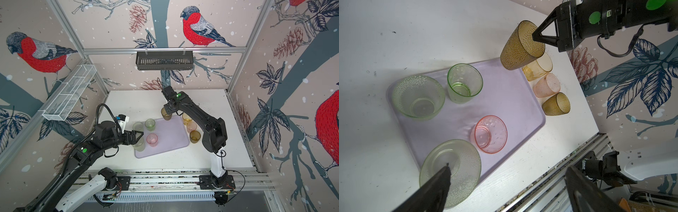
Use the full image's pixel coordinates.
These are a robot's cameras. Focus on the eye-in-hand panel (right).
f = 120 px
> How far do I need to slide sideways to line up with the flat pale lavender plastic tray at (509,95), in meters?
0.010m to the right
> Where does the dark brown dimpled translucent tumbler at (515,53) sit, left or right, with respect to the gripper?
right
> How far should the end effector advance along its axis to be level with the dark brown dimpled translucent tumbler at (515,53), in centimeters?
21.3cm
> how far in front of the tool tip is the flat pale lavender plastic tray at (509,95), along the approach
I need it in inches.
12.1in
